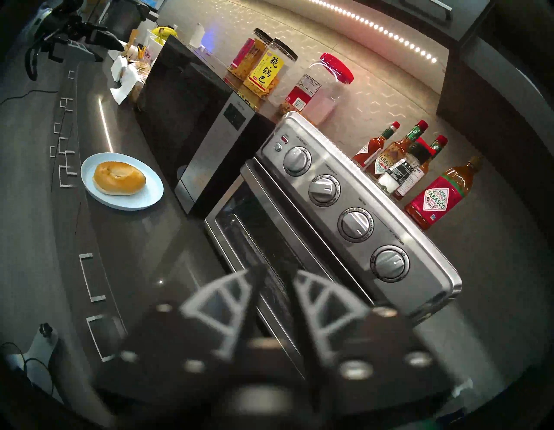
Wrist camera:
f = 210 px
When point x=266, y=62 and point x=101, y=64 are compared by camera distance, the farther is point x=101, y=64.
From where the picture was taken, the bar handle seen at x=269, y=210 is about 32.0 centimetres away.
The picture puts point x=298, y=153 at a depth of 33.7 centimetres.
Between point x=339, y=63 and point x=145, y=239, the one more in the foreground is point x=145, y=239.
The nearer to the camera, of point x=165, y=285 and point x=297, y=69, is point x=165, y=285.
